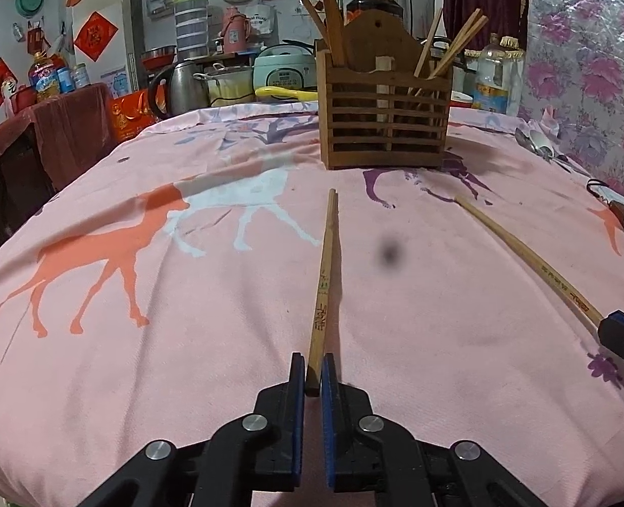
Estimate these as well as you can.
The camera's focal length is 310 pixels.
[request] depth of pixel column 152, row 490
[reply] I'd estimate 4.2 centimeters.
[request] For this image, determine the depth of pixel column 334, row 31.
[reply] It's 24.2 centimeters away.
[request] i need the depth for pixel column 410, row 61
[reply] The depth is 31.8 centimeters.
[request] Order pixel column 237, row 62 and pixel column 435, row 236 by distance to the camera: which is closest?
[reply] Closer: pixel column 435, row 236
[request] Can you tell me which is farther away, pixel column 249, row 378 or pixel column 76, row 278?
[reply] Pixel column 76, row 278, I'd say.
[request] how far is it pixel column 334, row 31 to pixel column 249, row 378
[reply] Just about 29.7 centimeters.
